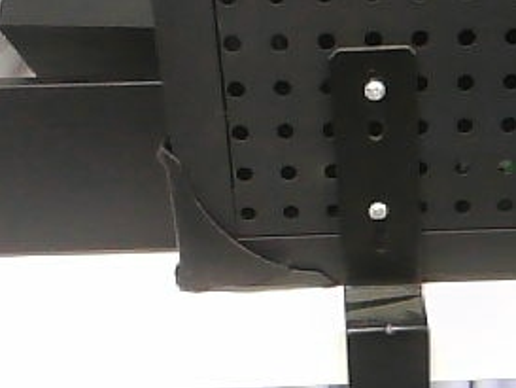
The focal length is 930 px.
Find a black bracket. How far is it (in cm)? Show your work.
Position in the image: (375, 80)
Edge pixels: (344, 249), (418, 246)
Size in the image = sqrt((418 - 344)**2 + (249 - 246)**2) = 74 px
True size ~ 2.8 cm
Depth = focal length * true size / size in the image = 930 * 2.8 / 74 = 35.2 cm
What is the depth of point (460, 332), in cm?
34.3
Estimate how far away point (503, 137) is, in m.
0.334
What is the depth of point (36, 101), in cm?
35.7
